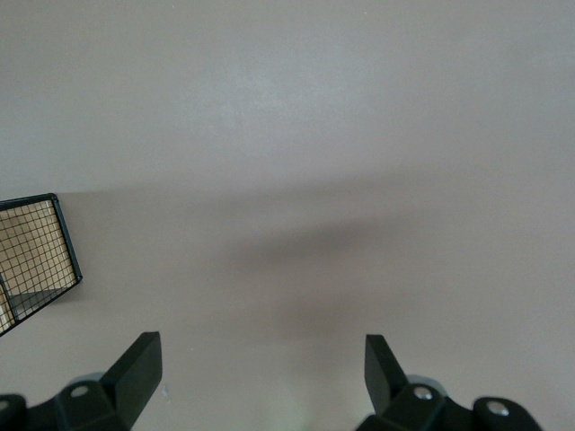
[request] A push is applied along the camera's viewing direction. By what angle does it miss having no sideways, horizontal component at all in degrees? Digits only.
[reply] 13
